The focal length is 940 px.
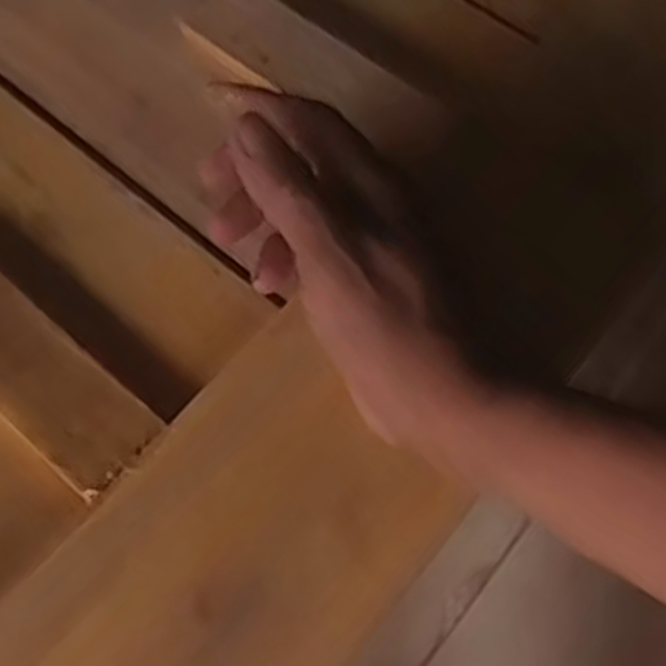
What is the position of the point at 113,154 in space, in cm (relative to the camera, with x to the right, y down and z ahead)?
(-11.1, -9.0, 47.0)

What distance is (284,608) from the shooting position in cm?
36.6

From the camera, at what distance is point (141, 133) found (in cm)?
47.4

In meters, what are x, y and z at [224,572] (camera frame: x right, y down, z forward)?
(-0.042, 0.092, 0.369)

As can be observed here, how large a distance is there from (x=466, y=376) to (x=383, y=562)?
0.086m

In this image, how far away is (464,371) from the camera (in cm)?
34.0

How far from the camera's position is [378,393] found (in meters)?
0.348

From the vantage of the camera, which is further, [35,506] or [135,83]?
[135,83]

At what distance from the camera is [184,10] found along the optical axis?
19.65 inches

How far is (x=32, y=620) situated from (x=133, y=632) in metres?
0.039

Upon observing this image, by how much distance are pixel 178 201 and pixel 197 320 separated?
0.223 feet

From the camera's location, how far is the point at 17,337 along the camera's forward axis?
41.1 centimetres

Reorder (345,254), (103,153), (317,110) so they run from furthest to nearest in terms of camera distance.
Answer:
(103,153) > (317,110) > (345,254)

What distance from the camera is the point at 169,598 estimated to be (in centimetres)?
36.5

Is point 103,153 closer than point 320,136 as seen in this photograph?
No

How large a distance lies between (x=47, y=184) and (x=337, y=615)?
0.811 ft

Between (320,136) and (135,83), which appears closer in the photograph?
(320,136)

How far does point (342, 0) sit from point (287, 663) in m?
0.350

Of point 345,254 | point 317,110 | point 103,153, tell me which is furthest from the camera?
point 103,153

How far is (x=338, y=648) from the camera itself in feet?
1.194

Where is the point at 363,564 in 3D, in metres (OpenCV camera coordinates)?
(0.012, 0.089, 0.372)

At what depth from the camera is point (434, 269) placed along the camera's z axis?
0.351 metres

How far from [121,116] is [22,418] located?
17.0cm
